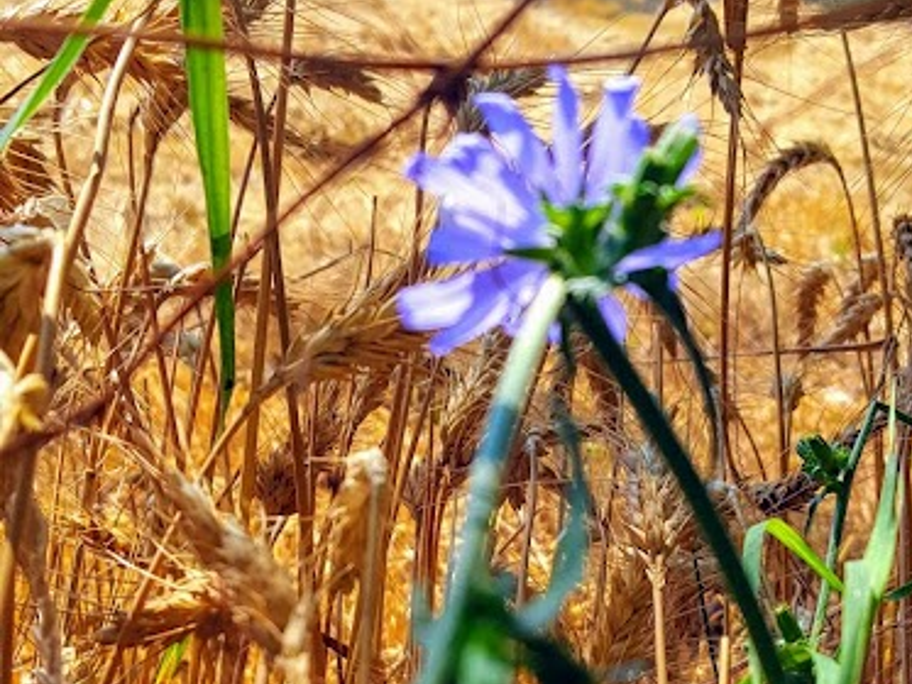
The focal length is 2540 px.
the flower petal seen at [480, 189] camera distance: 27 cm
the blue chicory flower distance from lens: 26 cm
